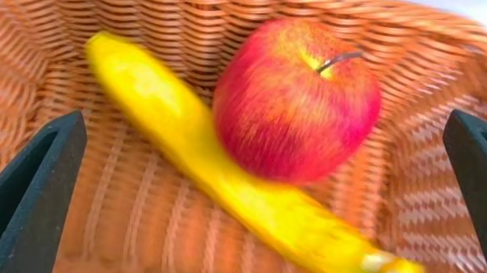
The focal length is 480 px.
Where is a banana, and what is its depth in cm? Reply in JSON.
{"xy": [281, 215], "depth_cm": 25.5}
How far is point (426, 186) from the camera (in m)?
0.27
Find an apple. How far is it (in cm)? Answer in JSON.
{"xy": [298, 97], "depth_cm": 22.3}
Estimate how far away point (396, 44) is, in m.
0.26
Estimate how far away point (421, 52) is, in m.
0.26
